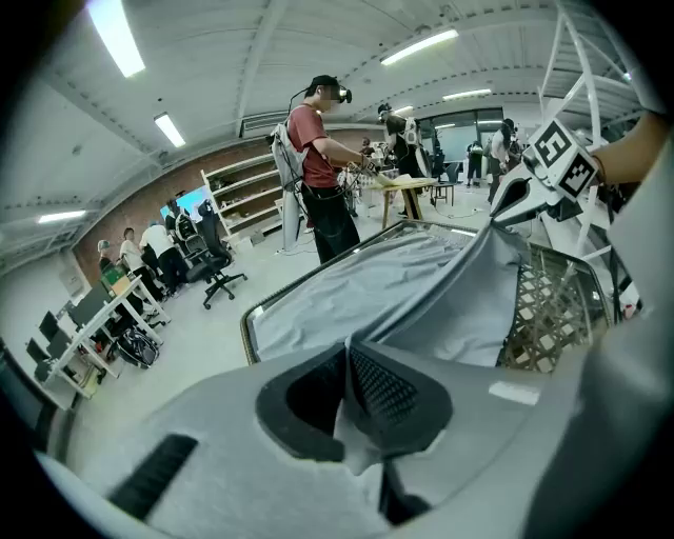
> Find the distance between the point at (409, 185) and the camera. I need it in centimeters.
98.8
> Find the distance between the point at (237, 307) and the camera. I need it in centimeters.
130.5
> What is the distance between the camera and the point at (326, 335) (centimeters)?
24.7
